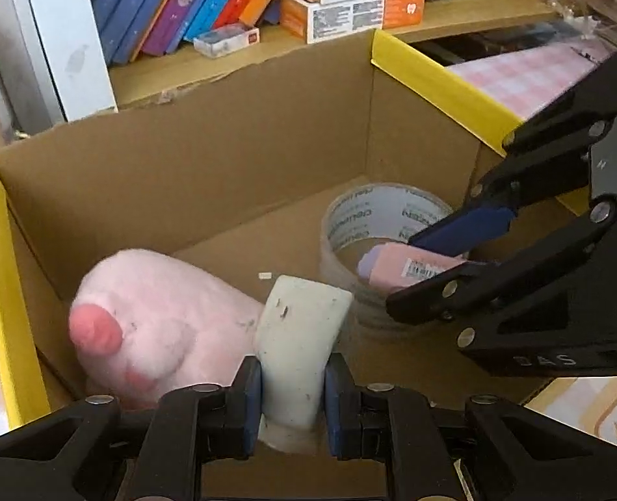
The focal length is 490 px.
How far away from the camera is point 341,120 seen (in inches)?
11.99

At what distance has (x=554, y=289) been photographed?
0.117 meters

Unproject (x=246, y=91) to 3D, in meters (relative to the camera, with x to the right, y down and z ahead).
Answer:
(-0.033, -0.086, 0.253)

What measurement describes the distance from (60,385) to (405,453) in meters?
0.153

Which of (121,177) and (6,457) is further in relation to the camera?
(121,177)

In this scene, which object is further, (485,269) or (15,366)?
(485,269)

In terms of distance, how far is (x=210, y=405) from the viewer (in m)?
0.099

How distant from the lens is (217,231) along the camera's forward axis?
31.2 cm

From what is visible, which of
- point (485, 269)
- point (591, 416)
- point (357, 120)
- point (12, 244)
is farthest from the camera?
point (357, 120)

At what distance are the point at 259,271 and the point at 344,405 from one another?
0.198 meters

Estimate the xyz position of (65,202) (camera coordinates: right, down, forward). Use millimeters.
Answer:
(-128, -25, 233)

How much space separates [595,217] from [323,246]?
0.498 ft

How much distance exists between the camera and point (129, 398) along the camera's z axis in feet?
0.621

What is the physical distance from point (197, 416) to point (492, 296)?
0.097 meters

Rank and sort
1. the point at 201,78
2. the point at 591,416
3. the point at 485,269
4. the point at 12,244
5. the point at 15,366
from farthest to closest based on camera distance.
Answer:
the point at 201,78, the point at 591,416, the point at 12,244, the point at 485,269, the point at 15,366

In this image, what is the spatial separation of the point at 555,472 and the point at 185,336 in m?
0.157

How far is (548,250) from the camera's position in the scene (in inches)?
5.08

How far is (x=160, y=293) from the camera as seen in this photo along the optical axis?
19.7 cm

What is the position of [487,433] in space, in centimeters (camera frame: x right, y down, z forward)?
(3.3, 3.3, 8.0)

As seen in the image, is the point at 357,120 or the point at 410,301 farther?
the point at 357,120

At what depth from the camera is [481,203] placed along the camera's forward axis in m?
0.181

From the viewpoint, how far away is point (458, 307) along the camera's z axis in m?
0.157

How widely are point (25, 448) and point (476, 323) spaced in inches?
4.96
